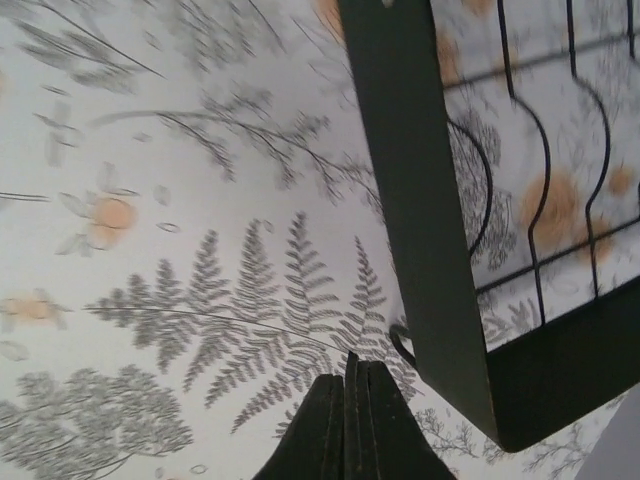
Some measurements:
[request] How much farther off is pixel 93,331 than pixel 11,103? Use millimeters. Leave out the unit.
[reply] 22
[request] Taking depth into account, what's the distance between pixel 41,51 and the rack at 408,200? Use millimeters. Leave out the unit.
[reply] 136
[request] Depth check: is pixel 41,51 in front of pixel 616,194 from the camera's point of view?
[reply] Yes.
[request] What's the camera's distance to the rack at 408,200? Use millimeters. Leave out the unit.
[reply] 168
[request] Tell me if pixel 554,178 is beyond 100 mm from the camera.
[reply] Yes.
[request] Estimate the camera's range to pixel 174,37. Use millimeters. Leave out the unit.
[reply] 154
